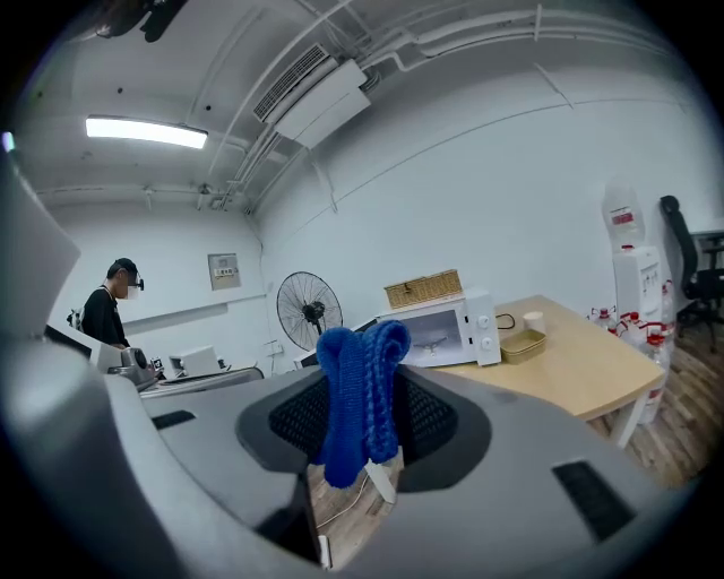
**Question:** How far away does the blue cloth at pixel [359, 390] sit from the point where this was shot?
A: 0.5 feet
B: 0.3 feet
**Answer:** B

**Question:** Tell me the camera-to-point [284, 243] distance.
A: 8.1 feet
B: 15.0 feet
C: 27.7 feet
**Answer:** A

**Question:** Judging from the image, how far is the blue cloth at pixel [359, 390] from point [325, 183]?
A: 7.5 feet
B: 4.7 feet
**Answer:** A

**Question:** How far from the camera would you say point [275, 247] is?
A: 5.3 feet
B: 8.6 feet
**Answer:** B

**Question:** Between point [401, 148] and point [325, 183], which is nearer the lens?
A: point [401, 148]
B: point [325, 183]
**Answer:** A

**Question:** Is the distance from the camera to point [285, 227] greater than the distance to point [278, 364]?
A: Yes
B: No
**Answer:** B

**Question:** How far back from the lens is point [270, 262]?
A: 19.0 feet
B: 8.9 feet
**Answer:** B

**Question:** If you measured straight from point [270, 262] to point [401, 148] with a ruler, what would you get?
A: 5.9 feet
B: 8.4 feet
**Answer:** B

